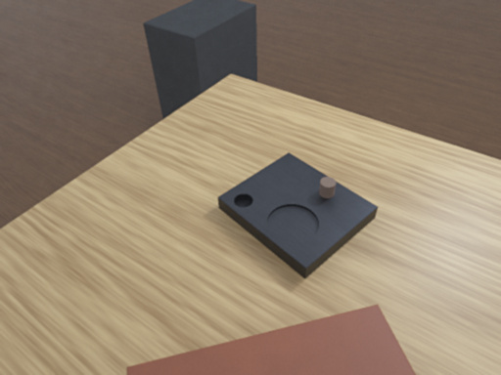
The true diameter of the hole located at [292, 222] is 4.8 cm.
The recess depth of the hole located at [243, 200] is 0.9 cm.
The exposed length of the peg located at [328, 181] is 1.5 cm.
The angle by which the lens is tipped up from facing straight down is 47 deg.
